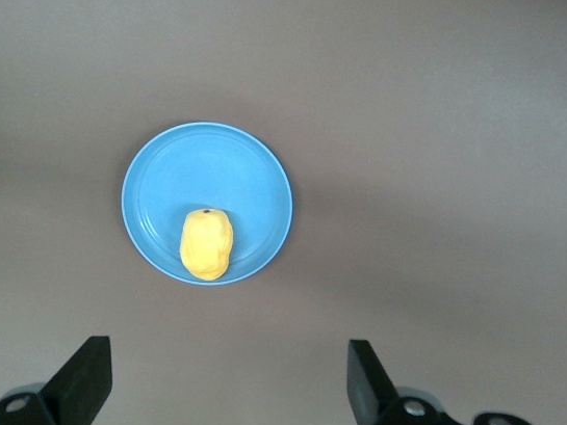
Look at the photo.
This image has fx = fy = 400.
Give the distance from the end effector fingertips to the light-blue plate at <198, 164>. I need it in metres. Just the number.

0.332

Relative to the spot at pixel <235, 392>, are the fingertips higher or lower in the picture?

higher

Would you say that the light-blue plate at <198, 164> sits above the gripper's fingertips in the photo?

yes

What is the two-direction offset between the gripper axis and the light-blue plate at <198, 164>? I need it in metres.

0.058 left / 0.065 up

